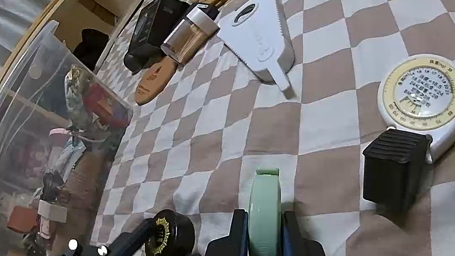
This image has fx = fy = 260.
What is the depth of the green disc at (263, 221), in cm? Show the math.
Actual size: about 1.4 cm
Opposite edges: (247, 222), (281, 221)
Size in pixels = sqrt((281 - 247)^2 + (222 - 221)^2) = 34 px
Distance = focal length * actual size / size in pixels = 260 * 1.4 / 34 = 10.7 cm
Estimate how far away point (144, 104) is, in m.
0.38
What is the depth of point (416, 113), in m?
0.11
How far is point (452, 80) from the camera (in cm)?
10.3
